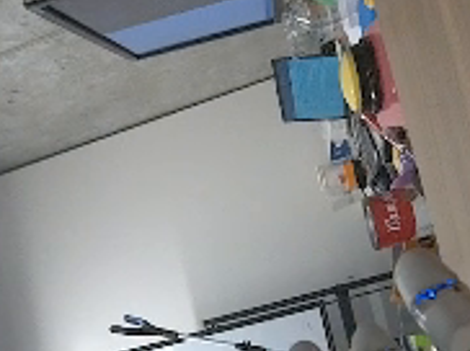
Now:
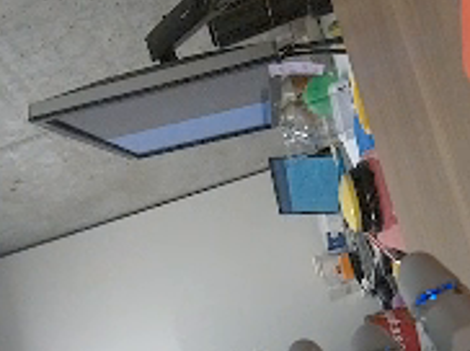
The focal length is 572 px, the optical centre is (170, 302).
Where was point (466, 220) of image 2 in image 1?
[456, 51]
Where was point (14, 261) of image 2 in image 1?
[15, 179]
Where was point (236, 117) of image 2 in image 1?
[237, 9]
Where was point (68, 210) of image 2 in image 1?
[68, 123]
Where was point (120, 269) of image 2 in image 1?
[121, 184]
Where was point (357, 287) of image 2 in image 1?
[361, 197]
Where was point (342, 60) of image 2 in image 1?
out of view
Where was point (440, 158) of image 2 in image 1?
out of view
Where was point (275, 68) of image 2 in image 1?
out of view
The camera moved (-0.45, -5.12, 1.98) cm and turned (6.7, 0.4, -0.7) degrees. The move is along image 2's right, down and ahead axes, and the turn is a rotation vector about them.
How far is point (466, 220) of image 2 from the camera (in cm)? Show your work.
Match in image 1: (456, 51)
Lens distortion: small, but non-square pixels can throw off triangulation
Estimated depth ~ 34.0 cm
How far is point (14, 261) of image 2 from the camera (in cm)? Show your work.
Match in image 1: (15, 179)
Lens distortion: small, but non-square pixels can throw off triangulation
Estimated depth ~ 261.8 cm
